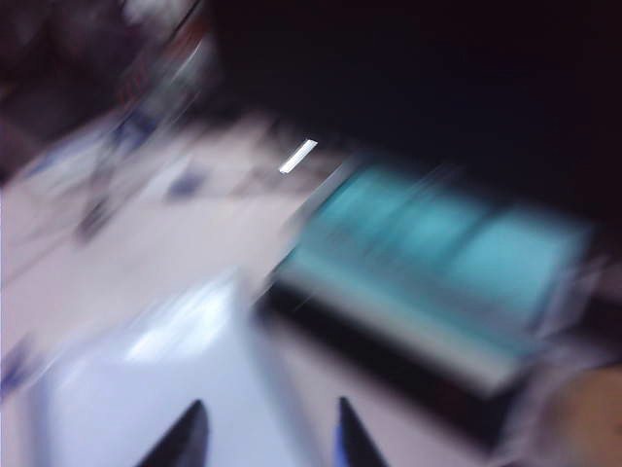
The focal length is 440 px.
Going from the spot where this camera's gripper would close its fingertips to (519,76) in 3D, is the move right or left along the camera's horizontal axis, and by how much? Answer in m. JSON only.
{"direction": "right", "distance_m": 0.147}

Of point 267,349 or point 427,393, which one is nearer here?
point 427,393

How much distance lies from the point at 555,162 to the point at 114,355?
1.582 ft

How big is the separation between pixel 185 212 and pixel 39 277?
209mm

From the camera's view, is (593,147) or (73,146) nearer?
(593,147)

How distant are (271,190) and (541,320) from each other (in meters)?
0.431

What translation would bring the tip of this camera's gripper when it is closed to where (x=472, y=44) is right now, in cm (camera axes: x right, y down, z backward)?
(11.6, -16.6, -20.9)

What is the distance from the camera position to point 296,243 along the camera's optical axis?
0.479 meters

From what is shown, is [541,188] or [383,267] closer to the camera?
[541,188]

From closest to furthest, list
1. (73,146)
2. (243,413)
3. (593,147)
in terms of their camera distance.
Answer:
(593,147) → (243,413) → (73,146)

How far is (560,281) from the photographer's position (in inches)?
17.15

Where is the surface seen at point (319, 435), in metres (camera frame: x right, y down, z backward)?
(0.003, 0.199, -0.435)

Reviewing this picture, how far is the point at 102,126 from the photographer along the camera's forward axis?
839 mm

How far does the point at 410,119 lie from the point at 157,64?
0.624 metres

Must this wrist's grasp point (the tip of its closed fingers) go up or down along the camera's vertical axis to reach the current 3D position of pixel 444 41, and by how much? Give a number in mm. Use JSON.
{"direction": "up", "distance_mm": 171}

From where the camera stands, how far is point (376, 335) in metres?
0.451

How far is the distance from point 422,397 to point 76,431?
13.62 inches

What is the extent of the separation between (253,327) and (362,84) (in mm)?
304

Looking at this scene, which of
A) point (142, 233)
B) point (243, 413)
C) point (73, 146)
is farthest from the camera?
point (73, 146)

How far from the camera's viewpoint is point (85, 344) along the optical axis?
0.516 m

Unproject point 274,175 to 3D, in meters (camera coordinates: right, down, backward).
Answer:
(-0.069, -0.093, -0.725)

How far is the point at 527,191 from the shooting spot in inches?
13.93

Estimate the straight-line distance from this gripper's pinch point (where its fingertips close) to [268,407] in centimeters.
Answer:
39.0

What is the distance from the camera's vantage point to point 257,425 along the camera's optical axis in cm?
44.3

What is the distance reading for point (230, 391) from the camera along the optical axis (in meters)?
0.469

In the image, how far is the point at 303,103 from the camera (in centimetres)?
41.5

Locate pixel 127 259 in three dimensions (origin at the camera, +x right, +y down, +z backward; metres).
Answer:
(-0.259, 0.037, -0.609)
